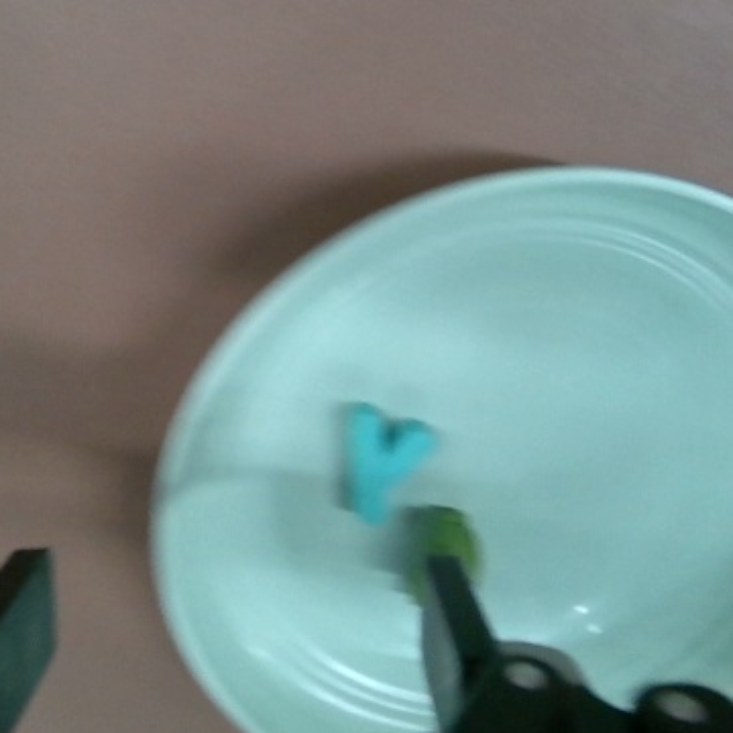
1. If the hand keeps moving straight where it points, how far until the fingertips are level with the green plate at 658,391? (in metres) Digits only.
0.057
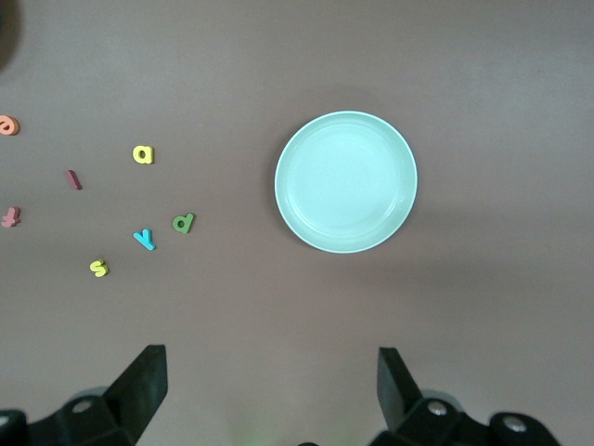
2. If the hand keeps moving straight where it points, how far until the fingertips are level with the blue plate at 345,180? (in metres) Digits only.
0.366
